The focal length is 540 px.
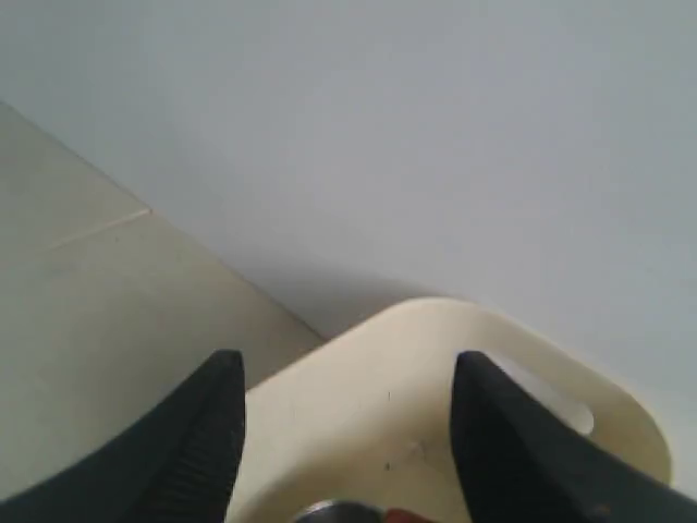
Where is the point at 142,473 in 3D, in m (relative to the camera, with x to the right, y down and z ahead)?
(-0.027, 0.031, 0.071)

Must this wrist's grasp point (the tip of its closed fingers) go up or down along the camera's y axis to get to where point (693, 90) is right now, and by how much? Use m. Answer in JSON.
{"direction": "up", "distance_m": 0.092}

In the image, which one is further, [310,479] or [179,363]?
[179,363]

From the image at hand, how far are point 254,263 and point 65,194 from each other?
0.36m

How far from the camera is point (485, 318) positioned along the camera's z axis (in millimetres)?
344

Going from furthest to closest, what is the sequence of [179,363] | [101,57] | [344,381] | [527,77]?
[101,57] > [179,363] > [344,381] > [527,77]

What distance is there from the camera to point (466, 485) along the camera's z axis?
108 millimetres

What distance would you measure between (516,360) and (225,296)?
33.4cm

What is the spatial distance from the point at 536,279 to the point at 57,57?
0.71 meters

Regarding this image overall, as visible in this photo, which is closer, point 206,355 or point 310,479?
point 310,479

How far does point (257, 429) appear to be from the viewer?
0.988 ft

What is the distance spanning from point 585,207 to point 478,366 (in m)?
0.20

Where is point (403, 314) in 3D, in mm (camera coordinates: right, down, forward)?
(37, 48, 350)

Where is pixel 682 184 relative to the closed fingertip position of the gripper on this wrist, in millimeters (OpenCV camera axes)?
(148, -56, 118)

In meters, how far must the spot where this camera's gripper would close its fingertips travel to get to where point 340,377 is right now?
0.22

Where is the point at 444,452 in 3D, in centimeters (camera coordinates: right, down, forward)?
(7.5, 16.1, 41.0)

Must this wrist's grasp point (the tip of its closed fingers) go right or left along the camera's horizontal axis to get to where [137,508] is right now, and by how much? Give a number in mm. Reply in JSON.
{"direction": "left", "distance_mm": 24}

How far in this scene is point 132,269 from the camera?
0.61 m

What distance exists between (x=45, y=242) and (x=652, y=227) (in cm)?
65.0

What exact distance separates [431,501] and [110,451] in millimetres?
351

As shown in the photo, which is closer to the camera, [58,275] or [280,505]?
[280,505]

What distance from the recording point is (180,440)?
0.08 metres

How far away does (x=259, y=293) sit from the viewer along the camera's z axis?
0.58m

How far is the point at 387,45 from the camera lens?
324 mm

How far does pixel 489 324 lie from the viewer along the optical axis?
1.127ft

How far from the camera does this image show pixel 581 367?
0.31 metres

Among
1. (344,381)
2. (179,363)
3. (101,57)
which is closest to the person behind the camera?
(344,381)
